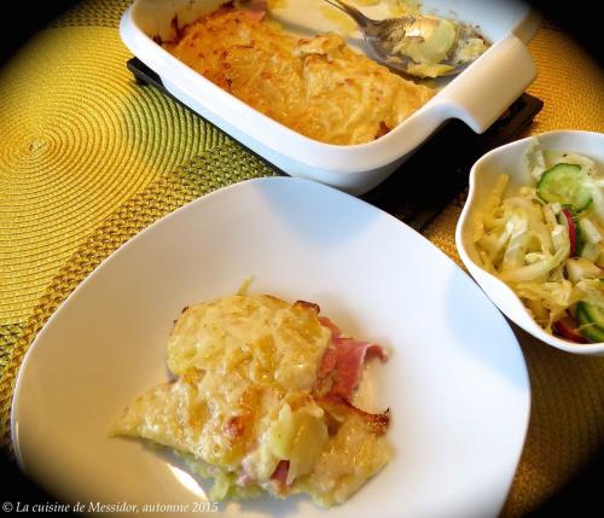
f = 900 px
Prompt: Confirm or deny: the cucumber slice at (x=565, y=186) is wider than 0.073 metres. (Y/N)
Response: N

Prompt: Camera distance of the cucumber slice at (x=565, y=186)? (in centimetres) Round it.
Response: Close to 55 centimetres.

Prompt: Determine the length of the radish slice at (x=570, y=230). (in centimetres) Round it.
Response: It measures roughly 3 centimetres.

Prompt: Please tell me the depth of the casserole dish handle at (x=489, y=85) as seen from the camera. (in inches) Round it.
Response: It's about 23 inches away.

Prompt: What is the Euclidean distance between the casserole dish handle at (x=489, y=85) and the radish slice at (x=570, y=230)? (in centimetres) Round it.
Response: That's roughly 11 centimetres.

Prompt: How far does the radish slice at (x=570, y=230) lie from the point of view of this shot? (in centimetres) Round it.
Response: Approximately 53 centimetres.

